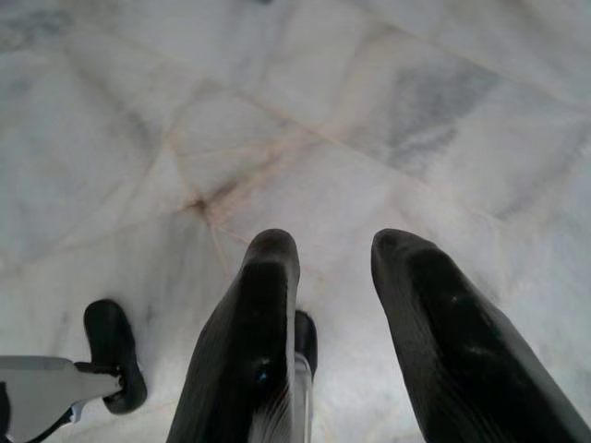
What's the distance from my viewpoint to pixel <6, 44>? 86.2 cm
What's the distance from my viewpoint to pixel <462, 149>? 65.3 cm
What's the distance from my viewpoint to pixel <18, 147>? 77.8 cm
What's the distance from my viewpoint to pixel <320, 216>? 65.1 cm
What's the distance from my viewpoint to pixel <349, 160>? 66.0 cm
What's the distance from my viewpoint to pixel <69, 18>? 85.8 cm
